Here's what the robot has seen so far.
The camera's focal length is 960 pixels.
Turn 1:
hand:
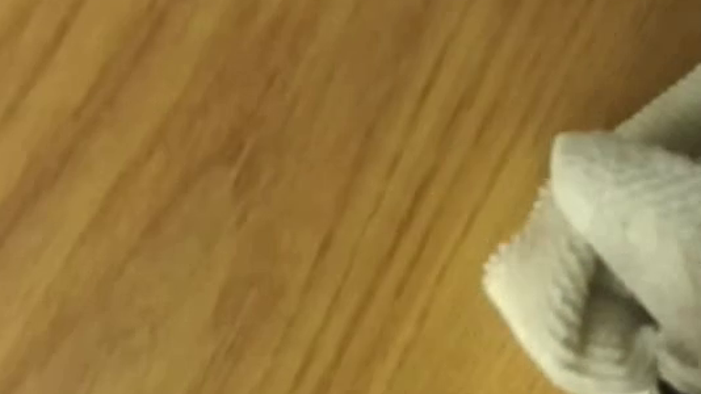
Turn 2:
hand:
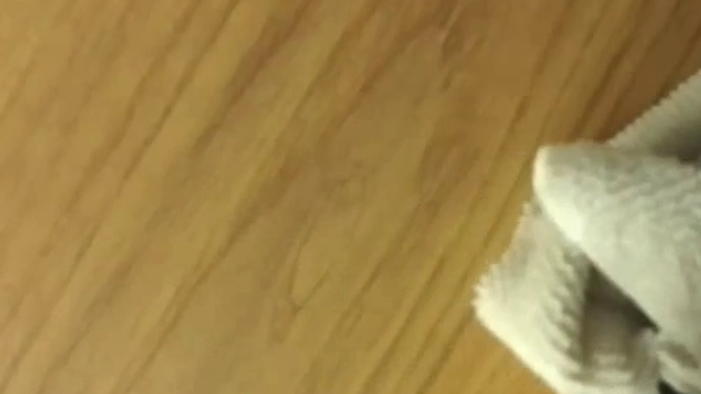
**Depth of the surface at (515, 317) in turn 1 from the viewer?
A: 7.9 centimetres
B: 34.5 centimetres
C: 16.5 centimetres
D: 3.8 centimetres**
C

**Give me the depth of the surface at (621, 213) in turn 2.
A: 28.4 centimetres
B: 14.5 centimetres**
B

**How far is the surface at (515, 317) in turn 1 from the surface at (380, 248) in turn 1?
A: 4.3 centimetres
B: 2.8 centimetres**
B

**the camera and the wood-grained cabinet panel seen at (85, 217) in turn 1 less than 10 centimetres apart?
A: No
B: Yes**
A

